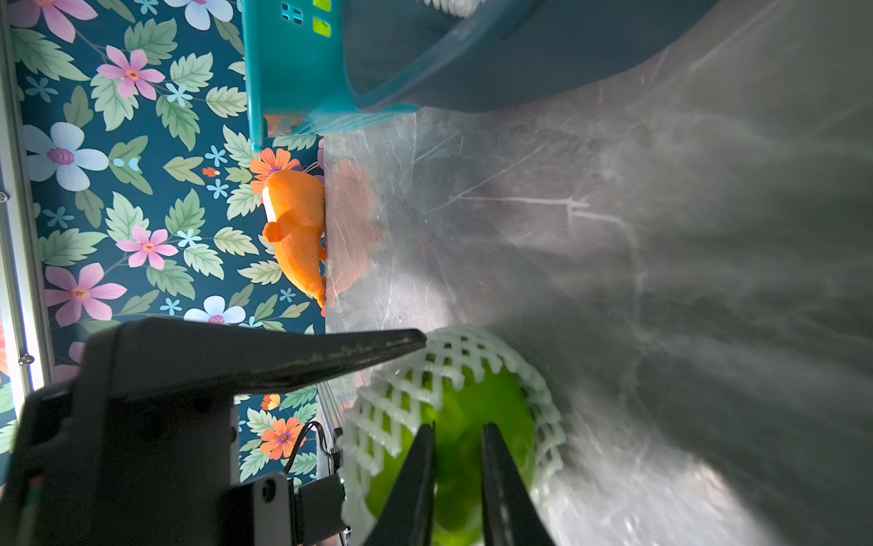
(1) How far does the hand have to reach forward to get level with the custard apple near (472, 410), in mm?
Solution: Around 7 mm forward.
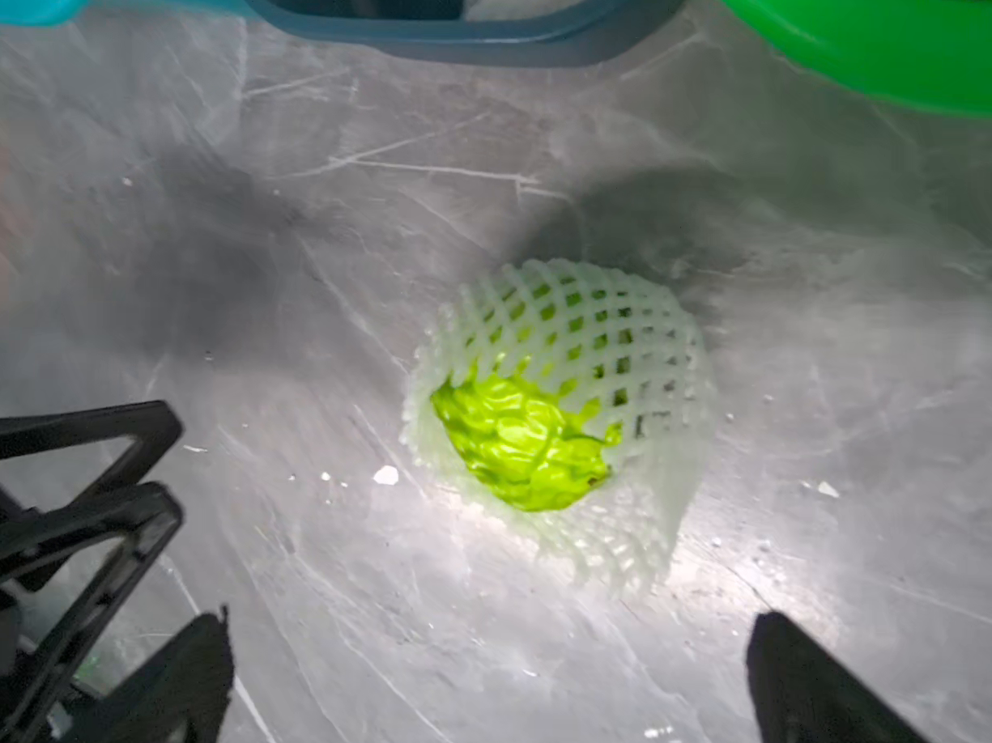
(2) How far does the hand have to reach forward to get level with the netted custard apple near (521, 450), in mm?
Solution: Around 61 mm forward.
